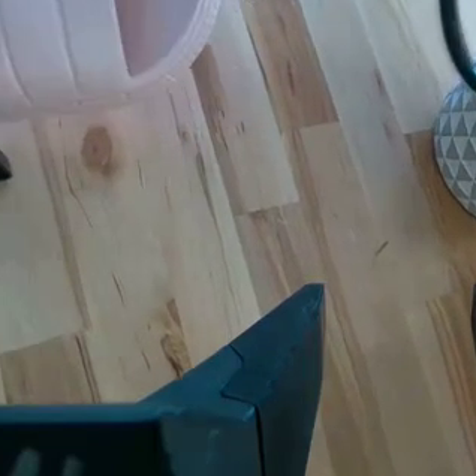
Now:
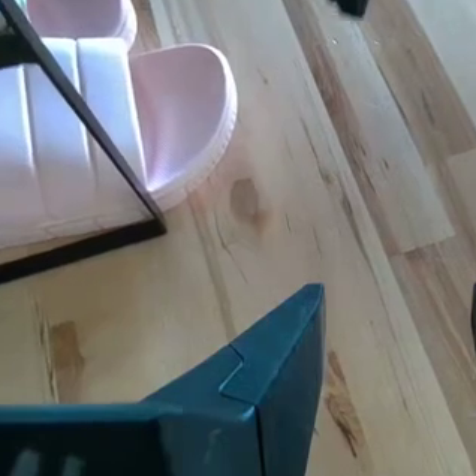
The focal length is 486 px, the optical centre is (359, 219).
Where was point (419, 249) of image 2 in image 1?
[264, 210]
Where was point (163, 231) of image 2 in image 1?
[7, 175]
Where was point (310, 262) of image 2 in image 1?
[159, 216]
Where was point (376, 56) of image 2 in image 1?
[247, 17]
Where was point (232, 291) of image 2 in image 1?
[77, 236]
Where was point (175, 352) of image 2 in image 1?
[14, 291]
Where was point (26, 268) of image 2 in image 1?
out of view
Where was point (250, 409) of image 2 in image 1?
on the gripper
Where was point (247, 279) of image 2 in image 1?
[93, 226]
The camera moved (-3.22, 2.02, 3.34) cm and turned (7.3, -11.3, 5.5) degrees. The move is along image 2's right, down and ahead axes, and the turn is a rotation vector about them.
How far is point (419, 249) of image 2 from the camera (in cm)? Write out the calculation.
Same point in image 1: (264, 210)
Lens distortion: small
With the camera's turn undone = (264, 210) rotated by (-7.3, 11.3, -5.5) degrees = (363, 276)
Shift in x = 363 - 419 = -56 px
Pixels from centre = 363 - 359 = 4 px
Depth = (focal length × move right - pixels from centre × move ahead) / shift = (486 × (-3.22) - 4 × 3.34) / (-56) = (-1564.92 - 13.36) / (-56) = -1578.28 / (-56) = 28.2 cm
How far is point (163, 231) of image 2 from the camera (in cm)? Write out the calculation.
Same point in image 1: (7, 175)
Lens distortion: too large to triangulate
Depth by eye ≈ 26.7 cm
